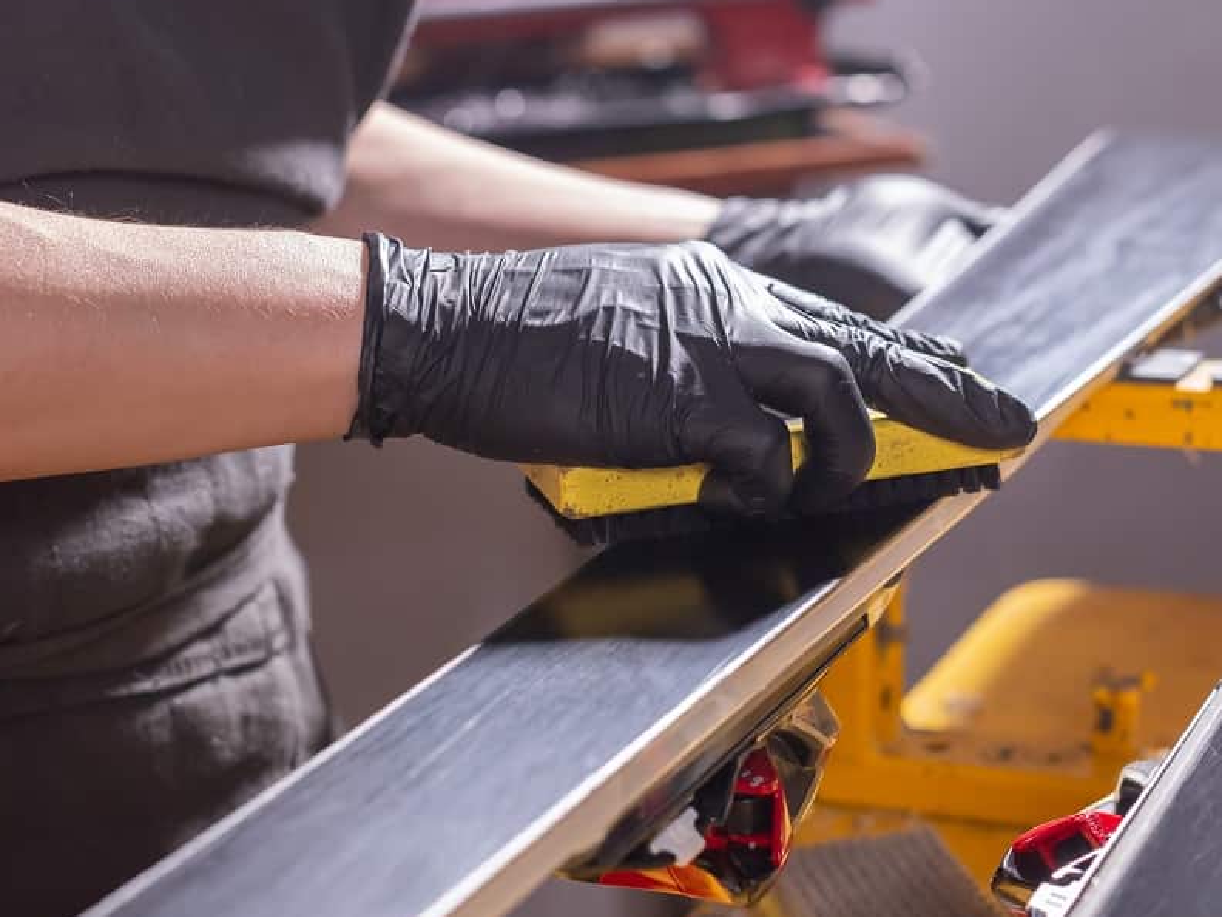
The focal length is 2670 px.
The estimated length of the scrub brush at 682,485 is 144 millimetres.
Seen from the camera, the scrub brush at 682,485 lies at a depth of 797 millimetres.
